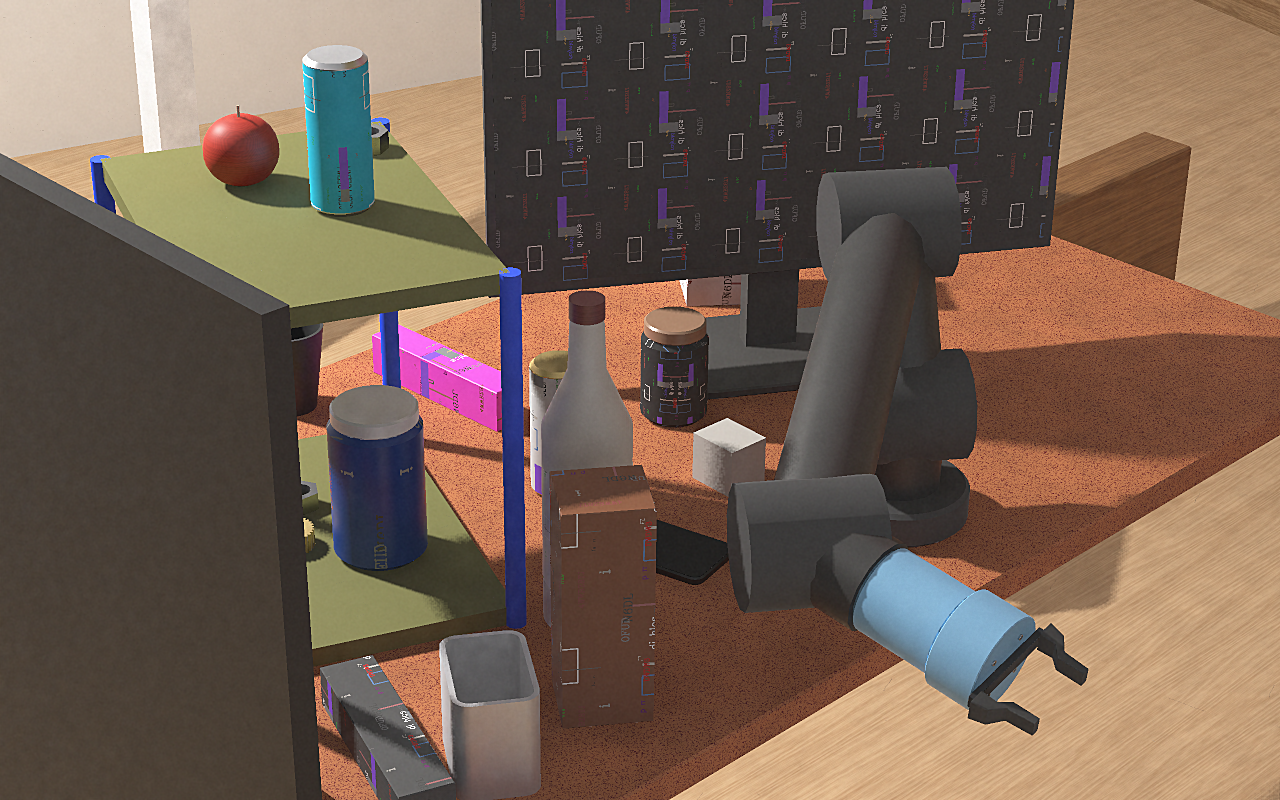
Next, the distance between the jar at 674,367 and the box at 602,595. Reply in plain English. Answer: That's roughly 1.6 ft.
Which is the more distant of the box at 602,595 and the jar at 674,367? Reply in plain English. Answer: The jar is further away.
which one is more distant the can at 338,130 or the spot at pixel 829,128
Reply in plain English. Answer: It would be the spot at pixel 829,128.
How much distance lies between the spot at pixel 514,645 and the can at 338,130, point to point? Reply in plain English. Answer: Looks like 1.5 ft.
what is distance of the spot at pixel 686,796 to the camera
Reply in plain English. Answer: Maybe 10.4 ft.
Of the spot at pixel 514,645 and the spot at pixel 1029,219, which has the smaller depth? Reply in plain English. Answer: The spot at pixel 514,645, it seems.
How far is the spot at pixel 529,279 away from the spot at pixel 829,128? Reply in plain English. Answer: I'd say 1.1 ft.
